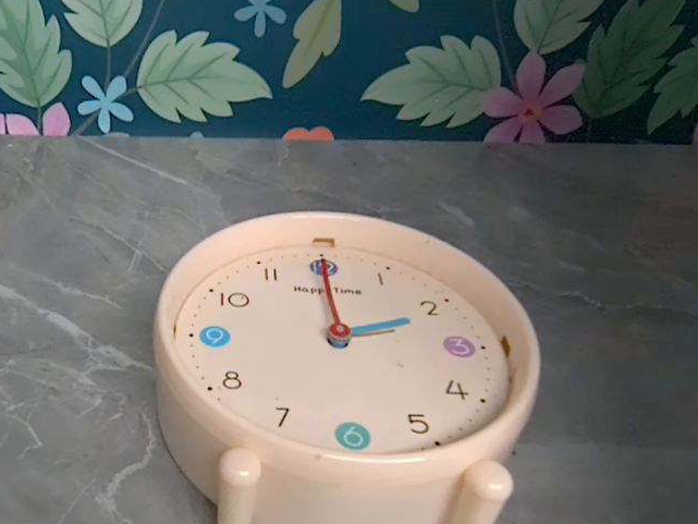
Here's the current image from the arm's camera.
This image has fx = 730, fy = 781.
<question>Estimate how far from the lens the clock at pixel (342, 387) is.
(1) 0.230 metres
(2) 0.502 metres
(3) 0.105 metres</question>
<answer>(1) 0.230 metres</answer>
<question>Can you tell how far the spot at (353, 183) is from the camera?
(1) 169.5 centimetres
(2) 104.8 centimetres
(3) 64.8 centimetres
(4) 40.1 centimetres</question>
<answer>(4) 40.1 centimetres</answer>
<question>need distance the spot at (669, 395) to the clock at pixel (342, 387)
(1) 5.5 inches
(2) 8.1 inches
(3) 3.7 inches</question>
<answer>(1) 5.5 inches</answer>
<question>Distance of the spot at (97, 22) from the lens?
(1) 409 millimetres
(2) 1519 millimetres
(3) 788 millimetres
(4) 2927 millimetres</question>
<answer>(1) 409 millimetres</answer>
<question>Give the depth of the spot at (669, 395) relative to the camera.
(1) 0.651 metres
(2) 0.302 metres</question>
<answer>(2) 0.302 metres</answer>
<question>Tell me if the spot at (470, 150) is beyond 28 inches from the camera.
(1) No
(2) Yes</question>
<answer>(1) No</answer>
